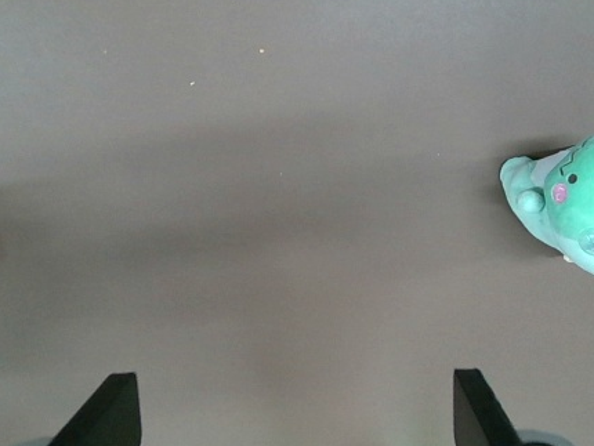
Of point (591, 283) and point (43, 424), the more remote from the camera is point (43, 424).
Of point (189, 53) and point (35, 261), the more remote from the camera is point (35, 261).
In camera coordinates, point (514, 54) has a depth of 52.7 cm.
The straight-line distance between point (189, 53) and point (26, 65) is 18.1 cm.
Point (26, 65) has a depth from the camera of 58.5 cm.
